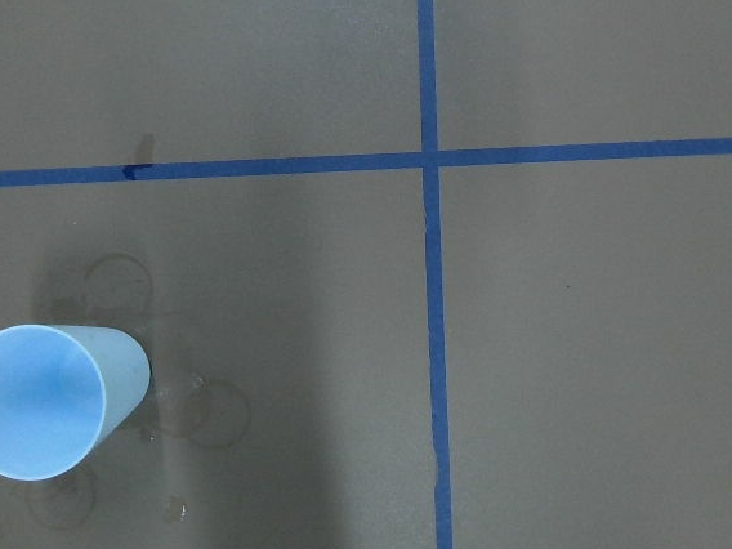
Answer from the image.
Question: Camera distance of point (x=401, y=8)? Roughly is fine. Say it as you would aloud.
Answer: Three hundred sixty-five millimetres

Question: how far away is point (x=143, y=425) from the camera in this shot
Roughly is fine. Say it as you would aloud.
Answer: Three hundred seventy-seven millimetres

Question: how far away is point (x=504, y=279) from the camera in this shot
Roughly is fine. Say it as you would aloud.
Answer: Three hundred sixty-seven millimetres

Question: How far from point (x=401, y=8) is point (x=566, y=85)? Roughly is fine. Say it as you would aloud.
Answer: One hundred thirteen millimetres

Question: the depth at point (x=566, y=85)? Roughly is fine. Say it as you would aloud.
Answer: Three hundred sixty-three millimetres

